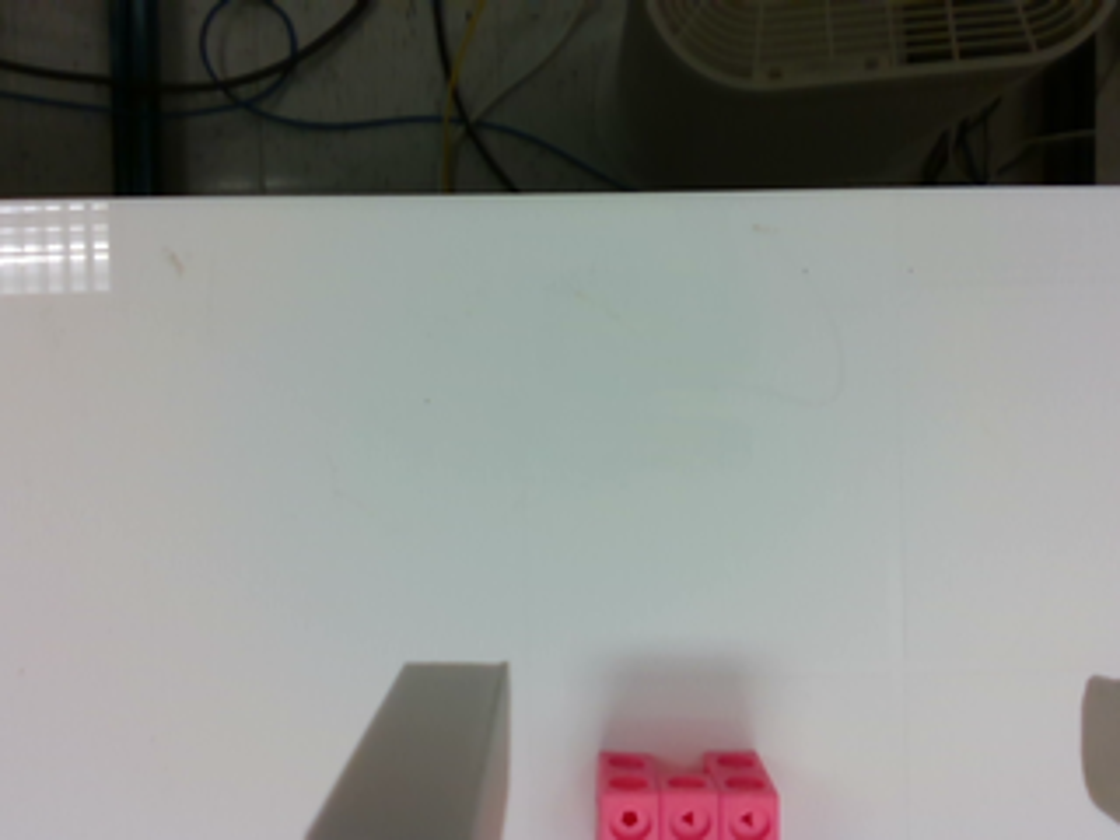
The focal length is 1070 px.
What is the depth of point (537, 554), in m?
0.390
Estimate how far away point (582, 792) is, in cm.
39.3
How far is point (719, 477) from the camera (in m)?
0.389
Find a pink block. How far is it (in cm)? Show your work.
Location: (628, 796)
Edge pixels: (600, 796), (656, 796)
Size in pixels = 656 − 600 = 56 px
Physical size ≈ 1.8 cm
Distance from the camera = focal length × physical size ÷ size in pixels = 1070 × 1.8 ÷ 56 = 34.4 cm
